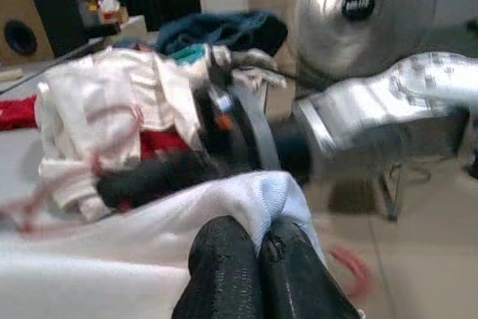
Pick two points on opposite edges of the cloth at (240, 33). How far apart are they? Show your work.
True size ≈ 25.2 cm
Opposite edges: (159, 33), (286, 33)
Size in the image = 286 - 159 = 127 px
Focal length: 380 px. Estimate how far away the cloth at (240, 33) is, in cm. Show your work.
Depth = focal length * true size / size in the image = 380 * 25.2 / 127 = 75.4 cm
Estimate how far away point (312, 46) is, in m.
1.133
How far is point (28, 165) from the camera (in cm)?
57.2
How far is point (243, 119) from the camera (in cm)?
24.2
